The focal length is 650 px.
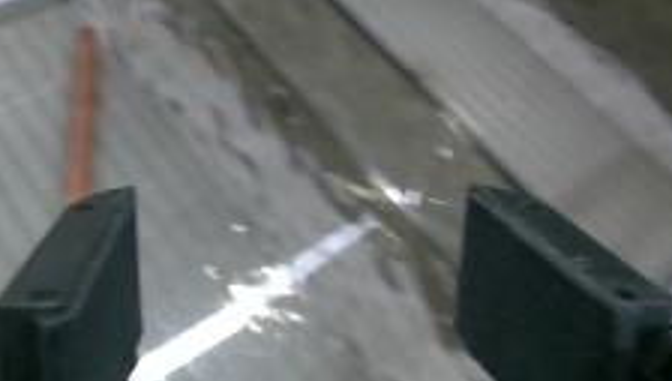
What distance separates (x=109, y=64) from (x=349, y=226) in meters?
0.14

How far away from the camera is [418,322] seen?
0.19m

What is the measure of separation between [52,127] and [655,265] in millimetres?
250

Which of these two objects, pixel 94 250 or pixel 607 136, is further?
pixel 607 136

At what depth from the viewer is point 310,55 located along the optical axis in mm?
228

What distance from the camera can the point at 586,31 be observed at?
1.050 feet

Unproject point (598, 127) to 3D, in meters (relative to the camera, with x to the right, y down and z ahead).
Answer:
(0.121, -0.030, 0.324)

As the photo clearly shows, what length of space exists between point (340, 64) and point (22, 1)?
153 millimetres

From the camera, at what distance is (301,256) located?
220 millimetres

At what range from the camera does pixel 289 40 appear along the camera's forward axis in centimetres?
23.2

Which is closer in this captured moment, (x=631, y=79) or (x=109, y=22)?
(x=109, y=22)

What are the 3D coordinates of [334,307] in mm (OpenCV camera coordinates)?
(-1, 39, 218)

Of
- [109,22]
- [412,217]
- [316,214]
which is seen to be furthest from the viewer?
[109,22]

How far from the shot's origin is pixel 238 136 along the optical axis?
21.7 centimetres

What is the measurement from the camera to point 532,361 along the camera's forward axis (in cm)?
8.9

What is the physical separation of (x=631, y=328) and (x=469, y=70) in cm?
25.9

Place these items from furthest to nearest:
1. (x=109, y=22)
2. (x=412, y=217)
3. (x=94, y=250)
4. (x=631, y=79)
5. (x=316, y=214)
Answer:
(x=631, y=79) → (x=109, y=22) → (x=316, y=214) → (x=412, y=217) → (x=94, y=250)

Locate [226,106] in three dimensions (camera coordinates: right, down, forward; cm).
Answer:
(-3.7, -2.8, 21.4)

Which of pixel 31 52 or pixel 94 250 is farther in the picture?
pixel 31 52

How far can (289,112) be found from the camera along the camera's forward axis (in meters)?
0.19

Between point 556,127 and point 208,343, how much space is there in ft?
0.64

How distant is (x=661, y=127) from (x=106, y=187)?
0.24 m

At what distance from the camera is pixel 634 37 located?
30.4cm
